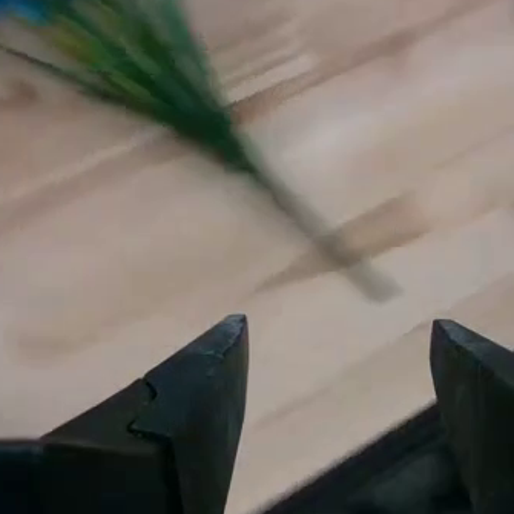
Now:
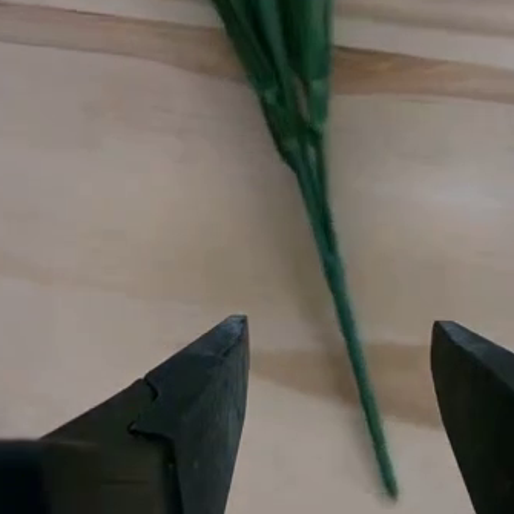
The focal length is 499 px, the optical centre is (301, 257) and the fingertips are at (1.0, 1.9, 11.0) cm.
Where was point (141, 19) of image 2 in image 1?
[130, 150]
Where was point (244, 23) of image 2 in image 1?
[179, 116]
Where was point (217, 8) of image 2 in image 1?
[165, 123]
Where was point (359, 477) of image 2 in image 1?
[364, 298]
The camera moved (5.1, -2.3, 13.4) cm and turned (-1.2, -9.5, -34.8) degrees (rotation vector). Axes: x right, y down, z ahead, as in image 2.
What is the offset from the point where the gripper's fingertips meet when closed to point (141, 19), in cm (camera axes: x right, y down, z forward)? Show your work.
Match in image 1: (130, 150)
Lens distortion: small
Corrected for the turn = (130, 150) rotated by (1.2, 9.5, 34.8) degrees = (304, 90)
Shift in x = 304 - 141 = 163 px
Pixels from centre = 304 - 301 = 3 px
Depth = (focal length * move right - pixels from centre * move ahead) / shift = (499 * 5.1 - 3 * 13.4) / 163 = (2544.9 - 40.2) / 163 = 2504.7 / 163 = 15.4 cm
Right of the camera = (x - centre x) * depth / focal length = (141 - 301) * 15.4 / 499 = -4.9 cm
Down from the camera = (y - centre y) * depth / focal length = (19 - 257) * 15.4 / 499 = -7.3 cm
From the fingertips = (right, down, depth) - fingertips = (-4.9, -7.3, 15.4) - (1.0, 1.9, 11.0) = (-5.9, -9.2, 4.4) cm
Would closing now pinch that exact spot? no
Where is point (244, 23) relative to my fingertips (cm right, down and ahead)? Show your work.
Match in image 1: (179, 116)
Lens distortion: small
Corrected for the turn = (179, 116) rotated by (1.2, 9.5, 34.8) degrees = (362, 87)
Shift in x = 362 - 244 = 118 px
Pixels from centre = 362 - 301 = 61 px
Depth = (focal length * move right - pixels from centre * move ahead) / shift = (499 * 5.1 - 61 * 13.4) / 118 = (2544.9 - 817.4) / 118 = 1727.5 / 118 = 14.6 cm
Right of the camera = (x - centre x) * depth / focal length = (244 - 301) * 14.6 / 499 = -1.7 cm
Down from the camera = (y - centre y) * depth / focal length = (23 - 257) * 14.6 / 499 = -6.8 cm
From the fingertips = (right, down, depth) - fingertips = (-1.7, -6.8, 14.6) - (1.0, 1.9, 11.0) = (-2.7, -8.7, 3.6) cm
Would closing now pinch that exact spot? no
